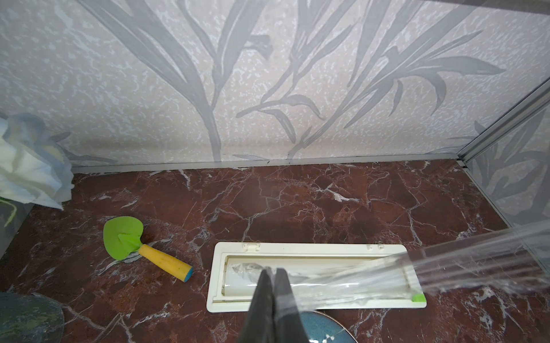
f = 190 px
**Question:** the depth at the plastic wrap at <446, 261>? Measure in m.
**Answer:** 0.430 metres.

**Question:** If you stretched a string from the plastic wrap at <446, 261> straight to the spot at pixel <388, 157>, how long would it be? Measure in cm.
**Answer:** 27.9 centimetres.

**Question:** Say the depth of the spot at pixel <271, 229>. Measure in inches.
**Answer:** 16.7 inches.

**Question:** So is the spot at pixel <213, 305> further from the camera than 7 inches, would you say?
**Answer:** Yes.

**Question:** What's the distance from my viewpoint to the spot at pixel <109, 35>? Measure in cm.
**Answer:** 28.8 centimetres.

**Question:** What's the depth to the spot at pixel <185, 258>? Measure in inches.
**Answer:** 14.8 inches.

